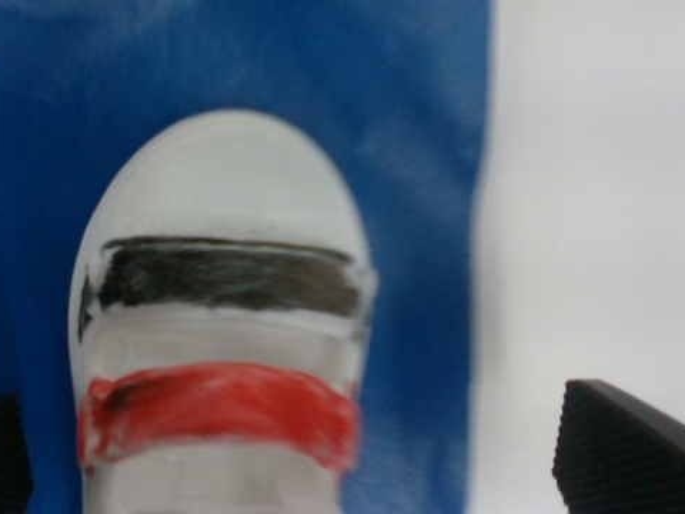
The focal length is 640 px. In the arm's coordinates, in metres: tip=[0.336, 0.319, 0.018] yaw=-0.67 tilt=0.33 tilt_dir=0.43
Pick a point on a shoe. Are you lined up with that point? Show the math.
Shoe: at (221, 343)
Spot straight below the gripper: (308, 434)
Gap right in the picture: about -0.015 m
Gap up in the picture: about 0.017 m
Picture right, in the arm's axes = (cos(yaw), sin(yaw)) = (cos(-0.67), sin(-0.67)) = (0.784, -0.621)
Picture up, in the arm's axes = (-sin(yaw), cos(yaw)) = (0.621, 0.784)
Move = gap right * picture right + gap up * picture up = -0.015 * (0.784, -0.621) + 0.017 * (0.621, 0.784) = (-0.001, 0.023) m
Target = tip + move = (0.336, 0.319) + (-0.001, 0.023) = (0.335, 0.342) m
Length of the move = sqrt((-0.001)^2 + 0.023^2) = 0.023 m
Lined up (within 0.02 m)? 0.023 >= 0.02, so no
